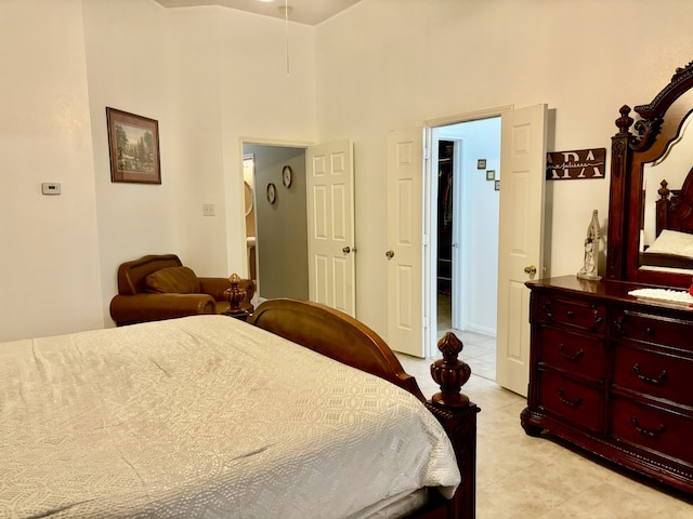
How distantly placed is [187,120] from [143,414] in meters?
3.91

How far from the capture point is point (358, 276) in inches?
191

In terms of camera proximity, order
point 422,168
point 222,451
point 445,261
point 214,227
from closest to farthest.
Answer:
point 222,451
point 422,168
point 214,227
point 445,261

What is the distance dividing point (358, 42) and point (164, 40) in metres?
1.84

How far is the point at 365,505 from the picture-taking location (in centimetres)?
123

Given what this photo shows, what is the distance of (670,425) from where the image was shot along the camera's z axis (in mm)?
2152

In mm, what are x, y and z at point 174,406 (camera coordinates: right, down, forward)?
(-497, 425, 1381)

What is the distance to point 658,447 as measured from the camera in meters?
2.21

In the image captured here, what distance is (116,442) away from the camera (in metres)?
1.17

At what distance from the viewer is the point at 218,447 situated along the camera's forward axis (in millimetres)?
1131

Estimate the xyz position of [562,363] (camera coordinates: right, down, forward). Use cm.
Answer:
(119, 58, 263)

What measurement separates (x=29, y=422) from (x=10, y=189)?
264 centimetres

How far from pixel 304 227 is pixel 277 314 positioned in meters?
3.41

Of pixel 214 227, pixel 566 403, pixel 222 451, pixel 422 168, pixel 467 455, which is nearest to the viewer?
pixel 222 451

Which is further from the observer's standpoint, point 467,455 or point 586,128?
point 586,128

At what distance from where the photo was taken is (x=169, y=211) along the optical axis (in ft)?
15.4

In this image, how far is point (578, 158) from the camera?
9.86 ft

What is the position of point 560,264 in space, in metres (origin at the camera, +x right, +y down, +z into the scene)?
(1.43, 0.03, 3.19)

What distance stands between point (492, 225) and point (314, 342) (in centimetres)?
341

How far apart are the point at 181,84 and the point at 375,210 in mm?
2226

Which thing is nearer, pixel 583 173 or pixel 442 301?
pixel 583 173

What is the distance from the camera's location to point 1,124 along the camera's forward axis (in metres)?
3.25

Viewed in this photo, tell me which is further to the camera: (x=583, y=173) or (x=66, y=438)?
(x=583, y=173)
